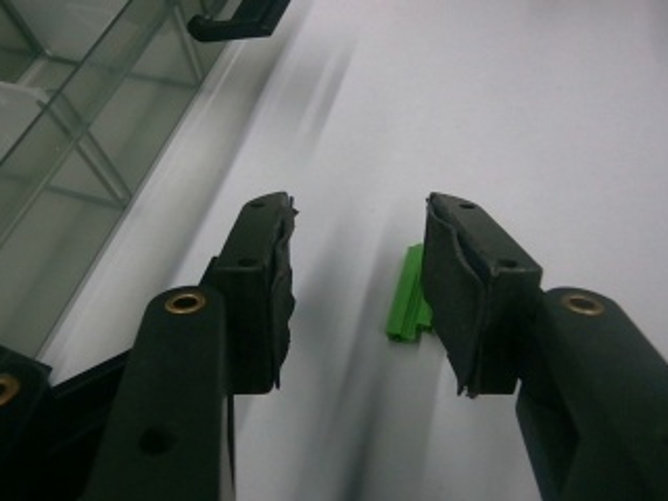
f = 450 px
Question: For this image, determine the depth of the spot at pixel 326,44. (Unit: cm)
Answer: 15.8

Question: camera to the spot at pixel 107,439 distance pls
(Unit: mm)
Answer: 48

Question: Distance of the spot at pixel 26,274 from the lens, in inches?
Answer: 3.8

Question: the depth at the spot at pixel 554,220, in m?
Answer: 0.123

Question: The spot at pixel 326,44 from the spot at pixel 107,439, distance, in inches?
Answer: 5.7

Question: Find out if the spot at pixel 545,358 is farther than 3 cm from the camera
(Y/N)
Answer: Y.

